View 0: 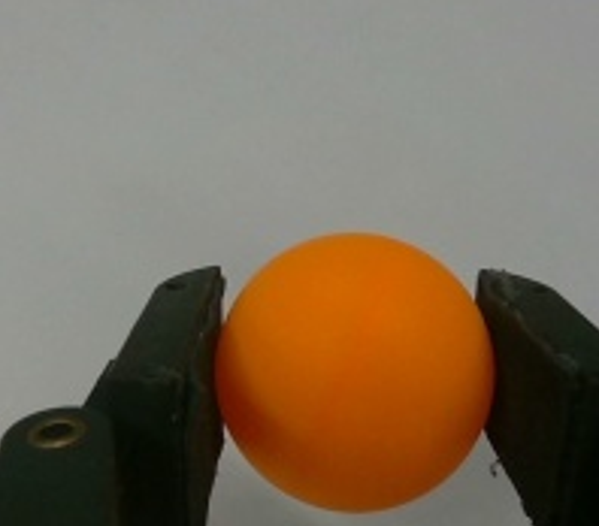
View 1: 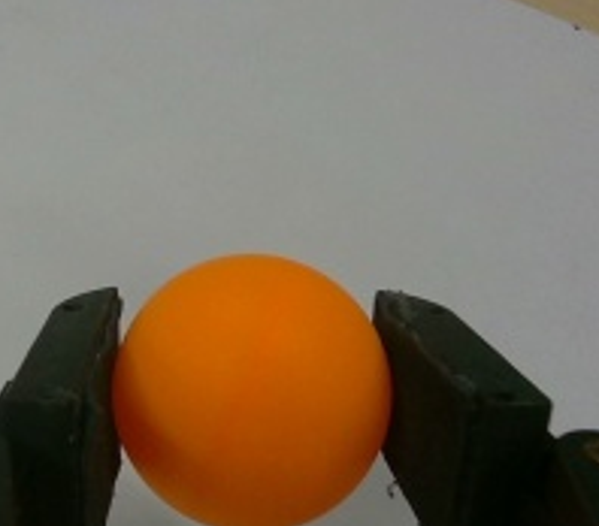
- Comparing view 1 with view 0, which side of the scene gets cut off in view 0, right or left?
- Right.
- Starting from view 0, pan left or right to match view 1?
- Right.
